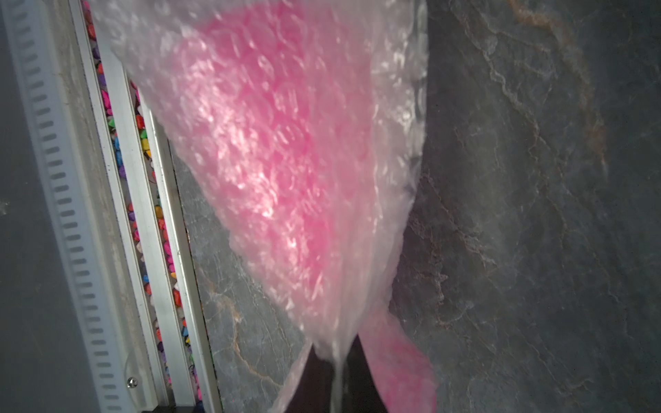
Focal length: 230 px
the spot at <520, 202> depth estimate:
15 cm
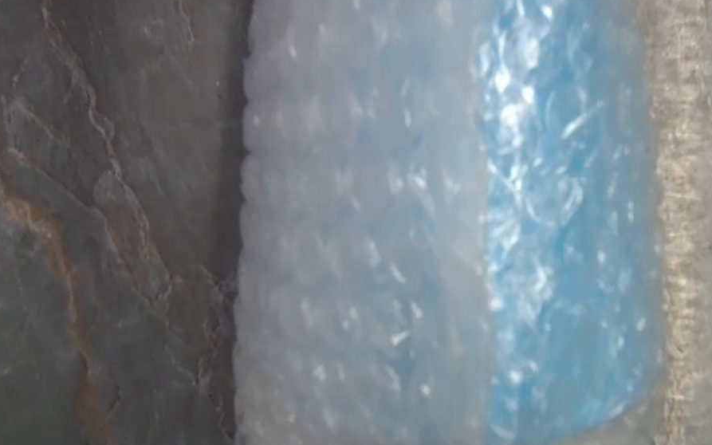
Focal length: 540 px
the spot at <199, 37> depth estimate:
18 cm
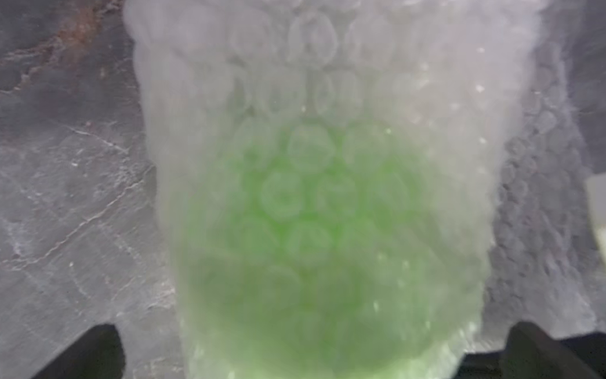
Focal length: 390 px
the spot at <519, 251> depth estimate:
21 cm
